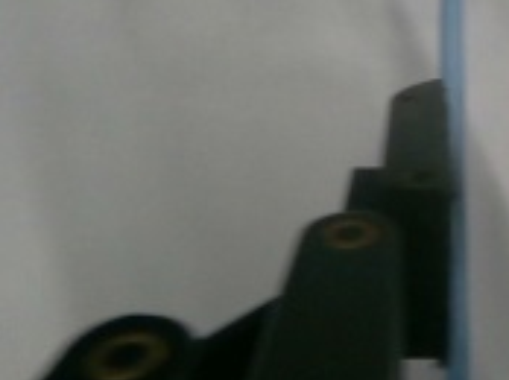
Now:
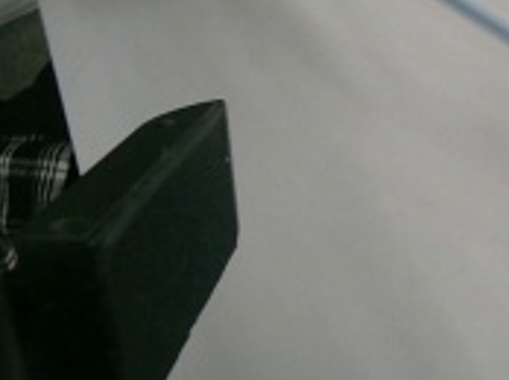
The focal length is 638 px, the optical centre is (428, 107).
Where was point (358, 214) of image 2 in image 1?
[104, 147]
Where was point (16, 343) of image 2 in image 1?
on the gripper
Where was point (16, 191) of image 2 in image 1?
out of view
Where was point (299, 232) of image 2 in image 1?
[0, 163]
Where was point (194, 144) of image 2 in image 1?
on the gripper
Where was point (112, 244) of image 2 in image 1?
on the gripper
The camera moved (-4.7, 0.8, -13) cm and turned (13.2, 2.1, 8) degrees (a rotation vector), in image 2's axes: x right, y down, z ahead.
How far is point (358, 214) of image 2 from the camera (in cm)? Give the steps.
Match in image 1: (104, 147)
Lens distortion: small
Without the rotation = (104, 147) rotated by (-13.2, -2.1, -8) degrees = (76, 352)
Disparity in x = 76 - 358 = -282 px
Pixels from centre = 76 - 428 = -352 px
Depth = (focal length · move right - pixels from centre · move ahead) / disparity = (638 · (-4.7) - (-352) · (-13)) / (-282) = (-2998.6 - 4576) / (-282) = -7574.6 / (-282) = 26.9 cm
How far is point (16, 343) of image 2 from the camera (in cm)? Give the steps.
Match in image 1: it moves with the camera, so can't triangulate
Depth ≈ 5.5 cm
